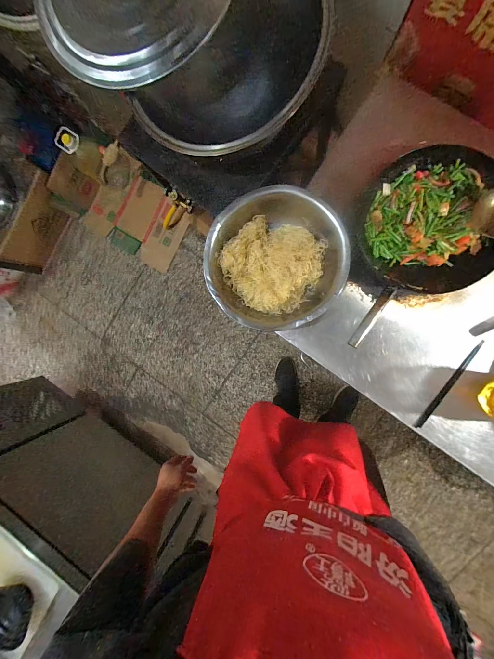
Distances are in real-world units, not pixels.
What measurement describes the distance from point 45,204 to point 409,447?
2.468 metres

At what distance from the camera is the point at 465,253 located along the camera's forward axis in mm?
632

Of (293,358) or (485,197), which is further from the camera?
(293,358)

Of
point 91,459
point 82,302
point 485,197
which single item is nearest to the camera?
point 485,197

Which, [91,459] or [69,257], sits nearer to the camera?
[91,459]

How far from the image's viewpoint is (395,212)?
0.612m

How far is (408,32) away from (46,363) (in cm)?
220.0

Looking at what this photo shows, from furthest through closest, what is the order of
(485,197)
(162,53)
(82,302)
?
(82,302)
(162,53)
(485,197)

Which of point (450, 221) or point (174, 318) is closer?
point (450, 221)

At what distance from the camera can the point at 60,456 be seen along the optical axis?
120.7 centimetres

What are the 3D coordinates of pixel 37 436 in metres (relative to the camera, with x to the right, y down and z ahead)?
(-0.922, 0.470, 1.191)

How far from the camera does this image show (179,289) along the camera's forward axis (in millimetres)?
1565

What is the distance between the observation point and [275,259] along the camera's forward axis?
2.129 feet

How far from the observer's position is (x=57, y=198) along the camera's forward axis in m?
1.649

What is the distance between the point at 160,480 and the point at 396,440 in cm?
129.8

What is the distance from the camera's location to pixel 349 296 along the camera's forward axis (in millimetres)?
693

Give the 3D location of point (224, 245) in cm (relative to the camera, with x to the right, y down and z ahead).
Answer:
(-5.8, -21.1, 68.3)

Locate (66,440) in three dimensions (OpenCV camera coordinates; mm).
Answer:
(-842, 516, 1263)

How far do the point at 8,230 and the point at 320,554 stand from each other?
197.8 centimetres

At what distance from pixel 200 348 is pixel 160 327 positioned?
27.5cm

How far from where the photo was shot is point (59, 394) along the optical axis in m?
1.556

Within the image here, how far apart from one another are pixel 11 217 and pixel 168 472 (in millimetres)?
1661

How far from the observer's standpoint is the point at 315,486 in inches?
19.76
